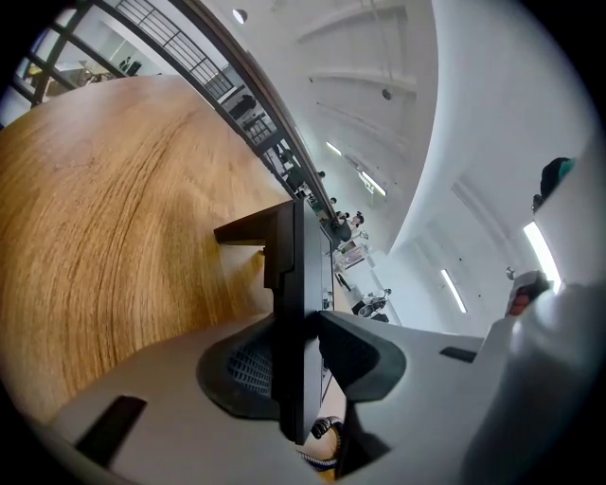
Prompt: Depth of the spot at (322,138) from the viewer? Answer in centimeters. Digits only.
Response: 554.9

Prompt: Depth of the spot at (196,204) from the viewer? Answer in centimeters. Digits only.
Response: 13.2

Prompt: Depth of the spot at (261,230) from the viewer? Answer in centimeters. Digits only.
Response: 10.6

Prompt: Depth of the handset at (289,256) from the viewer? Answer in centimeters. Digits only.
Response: 8.9

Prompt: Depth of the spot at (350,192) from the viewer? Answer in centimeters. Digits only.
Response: 525.3

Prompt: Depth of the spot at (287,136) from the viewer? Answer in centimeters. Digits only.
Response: 65.9

